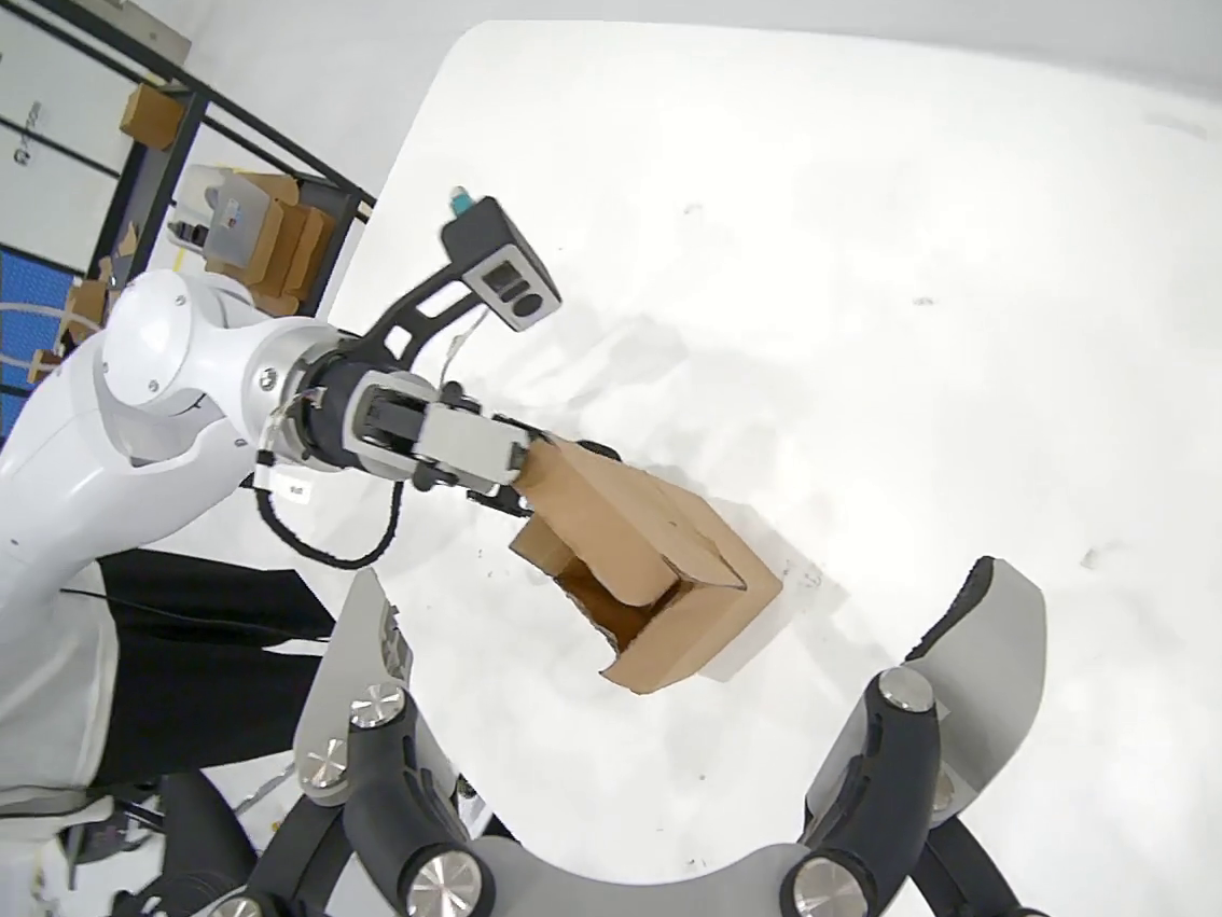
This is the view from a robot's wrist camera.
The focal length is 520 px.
[INFO] object width the cardboard near (151, 119) (cm): 10.2
